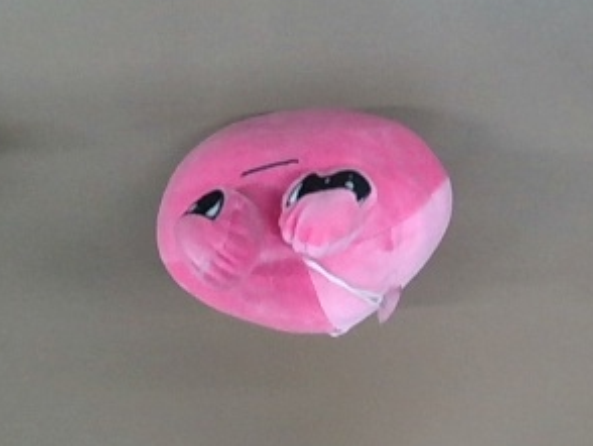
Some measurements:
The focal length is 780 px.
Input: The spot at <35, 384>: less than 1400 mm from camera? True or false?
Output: true
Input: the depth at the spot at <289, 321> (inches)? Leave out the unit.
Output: 19.8
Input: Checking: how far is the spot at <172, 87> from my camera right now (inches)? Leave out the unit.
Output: 23.1
